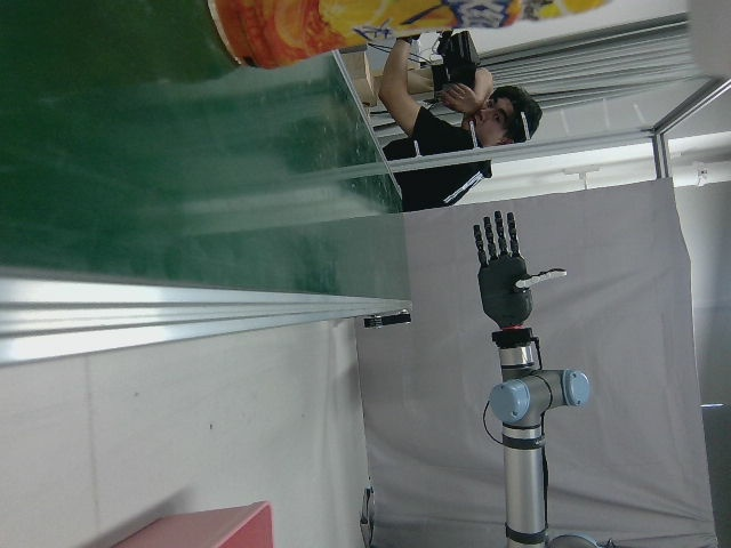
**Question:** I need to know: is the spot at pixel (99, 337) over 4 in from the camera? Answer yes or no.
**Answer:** yes

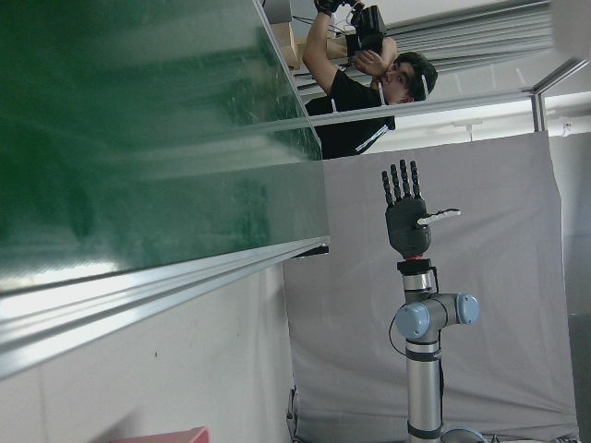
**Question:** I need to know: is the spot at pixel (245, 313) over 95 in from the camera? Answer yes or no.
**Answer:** no

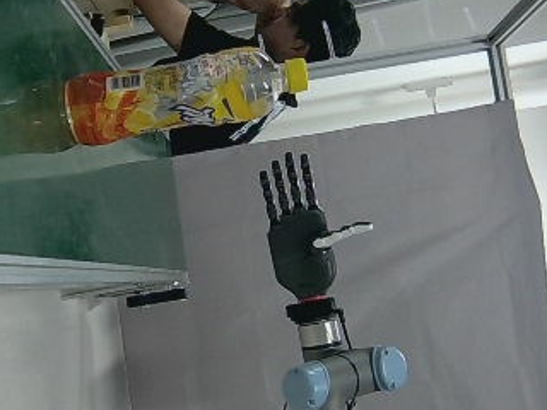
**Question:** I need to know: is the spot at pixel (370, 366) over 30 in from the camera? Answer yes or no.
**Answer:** yes

